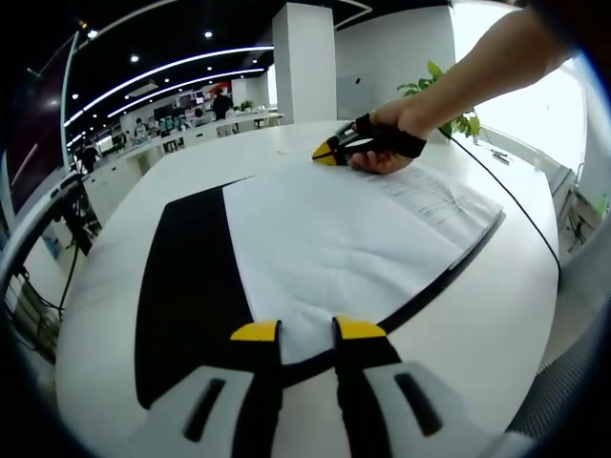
the point at [237, 173] or the point at [173, 241] in front:
The point at [173, 241]
the point at [381, 72] distance from viewpoint:
87.8 inches
lens-to-point at [179, 218] distance:
9.7 inches
camera depth of the point at [446, 229]:
7.0 inches
camera-to-point at [431, 341] distance:
4.0 inches
